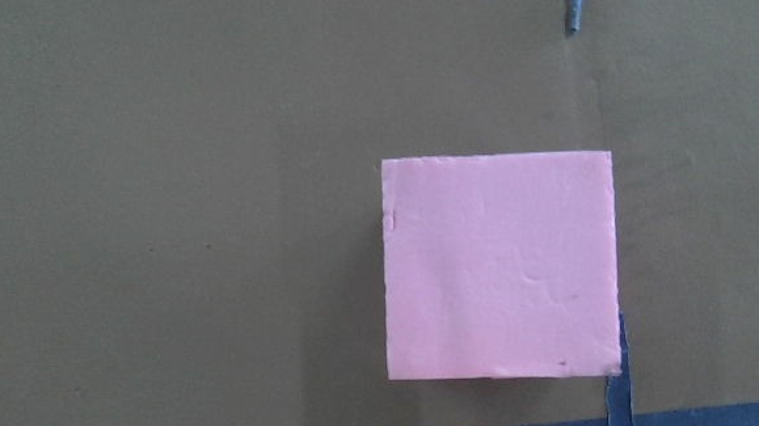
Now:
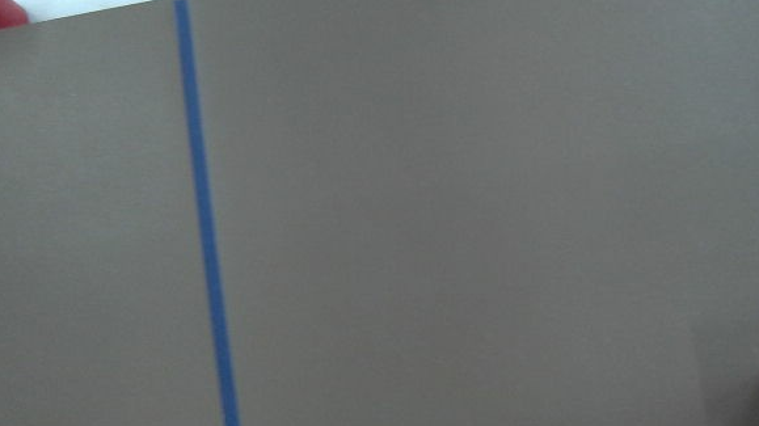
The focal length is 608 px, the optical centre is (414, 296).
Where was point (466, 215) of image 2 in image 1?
out of view
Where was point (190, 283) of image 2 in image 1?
out of view
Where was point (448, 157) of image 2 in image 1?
out of view
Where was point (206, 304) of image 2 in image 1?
out of view
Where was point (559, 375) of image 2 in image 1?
[56, 196]
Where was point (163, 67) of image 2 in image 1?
out of view
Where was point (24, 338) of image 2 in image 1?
out of view
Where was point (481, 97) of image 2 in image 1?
out of view
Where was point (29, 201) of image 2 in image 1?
out of view
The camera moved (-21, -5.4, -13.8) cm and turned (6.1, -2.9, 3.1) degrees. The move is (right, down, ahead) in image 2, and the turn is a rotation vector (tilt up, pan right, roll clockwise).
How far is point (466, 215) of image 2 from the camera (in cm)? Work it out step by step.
In image 1: out of view, so can't triangulate
Depth by eye ≈ 38.8 cm
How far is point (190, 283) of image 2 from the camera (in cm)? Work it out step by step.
In image 1: out of view, so can't triangulate
Depth by eye ≈ 39.4 cm
